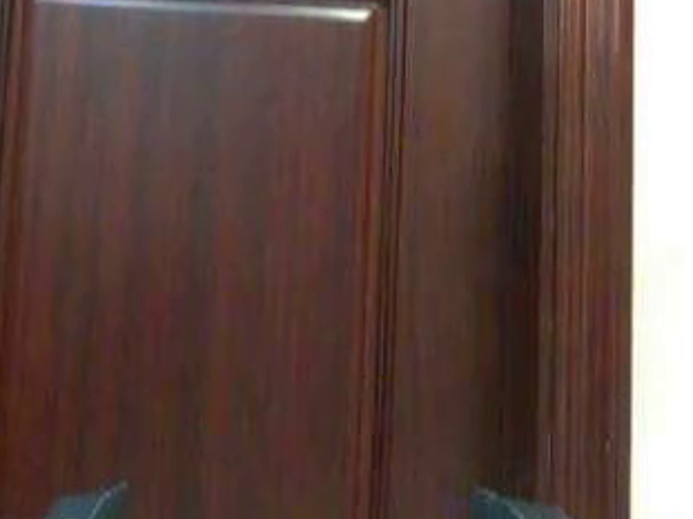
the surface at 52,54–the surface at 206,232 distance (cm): 22.5
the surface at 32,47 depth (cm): 76.0
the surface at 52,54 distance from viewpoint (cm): 76.1
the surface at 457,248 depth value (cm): 78.0
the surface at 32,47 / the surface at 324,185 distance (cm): 33.8
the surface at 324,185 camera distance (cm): 77.6
